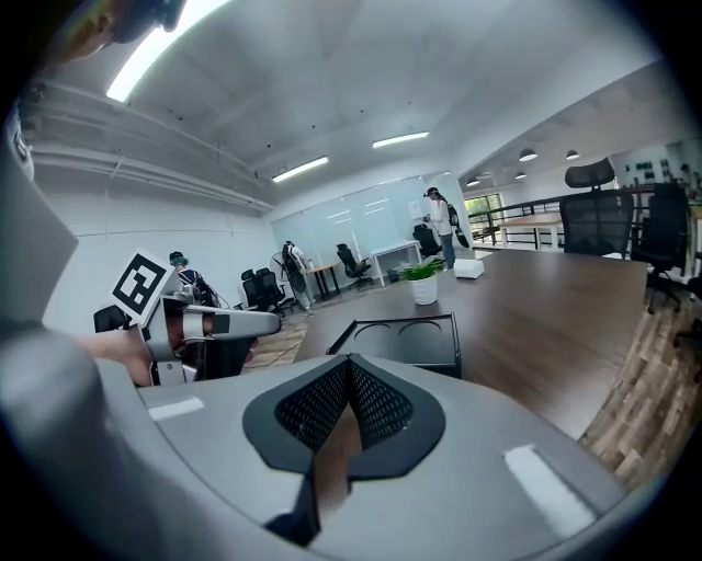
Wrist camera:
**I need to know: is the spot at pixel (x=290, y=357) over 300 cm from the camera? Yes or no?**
no

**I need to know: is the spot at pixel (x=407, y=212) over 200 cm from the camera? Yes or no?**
yes

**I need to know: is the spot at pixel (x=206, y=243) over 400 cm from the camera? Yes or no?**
no

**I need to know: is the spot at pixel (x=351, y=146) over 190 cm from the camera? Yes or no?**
yes

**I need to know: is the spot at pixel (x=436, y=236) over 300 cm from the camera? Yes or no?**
yes

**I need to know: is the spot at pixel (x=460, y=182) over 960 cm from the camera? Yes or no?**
no

